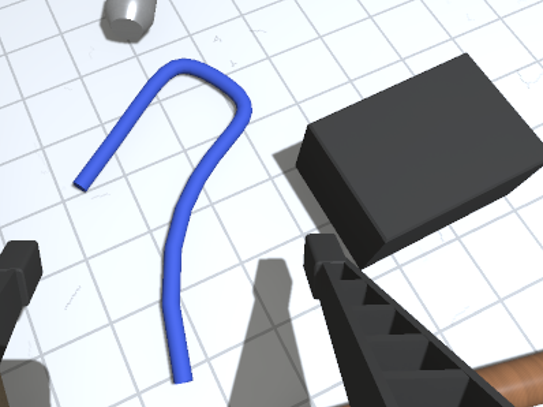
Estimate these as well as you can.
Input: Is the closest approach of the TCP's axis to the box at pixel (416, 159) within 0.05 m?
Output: No.
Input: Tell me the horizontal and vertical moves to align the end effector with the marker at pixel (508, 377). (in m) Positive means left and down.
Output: (-0.106, +0.038)
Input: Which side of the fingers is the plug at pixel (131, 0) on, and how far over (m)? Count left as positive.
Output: +0.019
